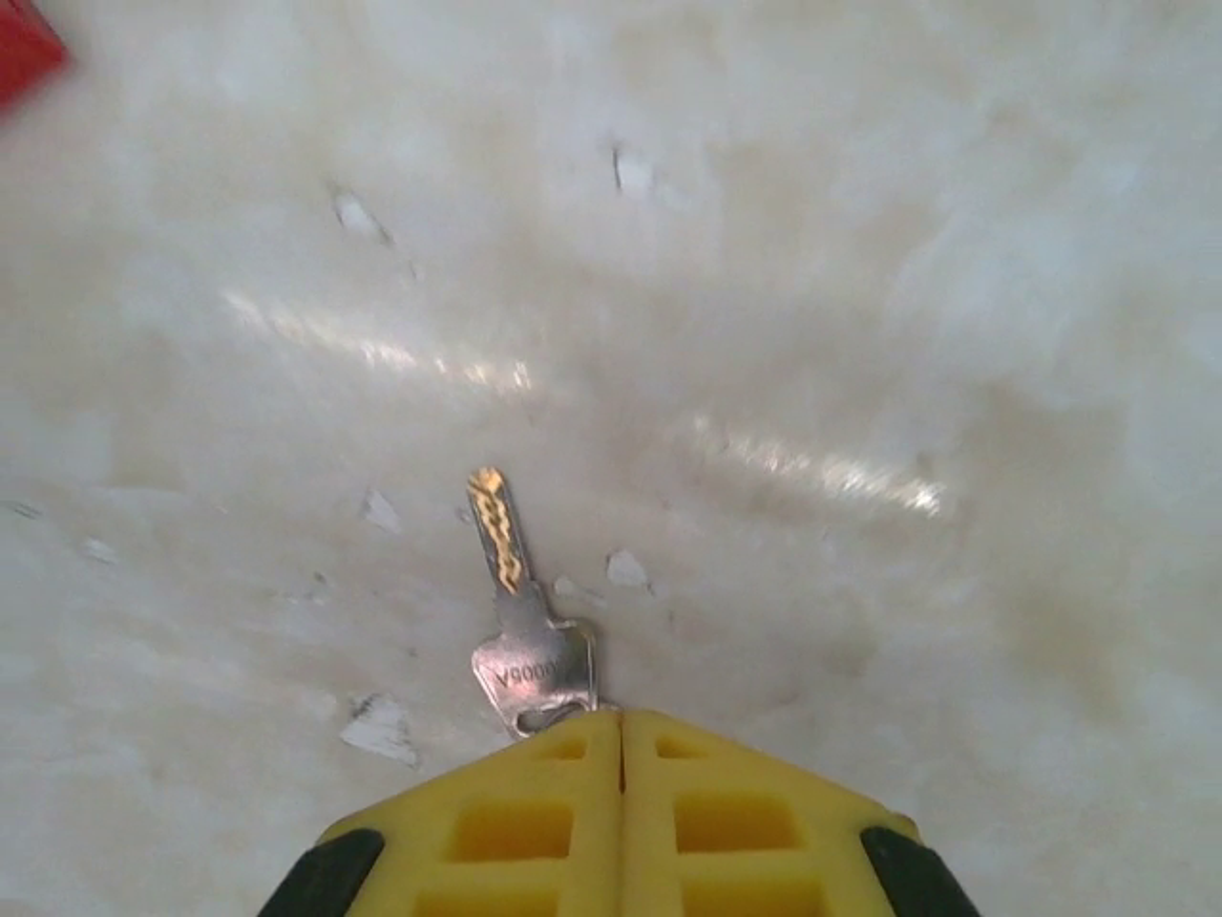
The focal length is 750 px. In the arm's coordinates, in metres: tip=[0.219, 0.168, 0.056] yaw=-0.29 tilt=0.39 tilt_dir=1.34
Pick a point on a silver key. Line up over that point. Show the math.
Silver key: at (520, 621)
Spot straight below the gripper: (621, 635)
Offset right in the picture ≈ -0.020 m
Offset up in the picture ≈ 0.003 m
Picture right, in the arm's axes = (cos(yaw), sin(yaw)) = (cos(-0.29), sin(-0.29)) = (0.958, -0.286)
Picture up, in the arm's axes = (-sin(yaw), cos(yaw)) = (0.286, 0.958)
Move = offset right · picture right + offset up · picture up = -0.020 · (0.958, -0.286) + 0.003 · (0.286, 0.958) = (-0.018, 0.009) m
New position = tip + move = (0.219, 0.168) + (-0.018, 0.009) = (0.201, 0.177) m
Length of the move = √((-0.018)² + 0.009²) = 0.02012 m
Already lined up (within 0.02 m)? 0.02012 ≥ 0.02, so no
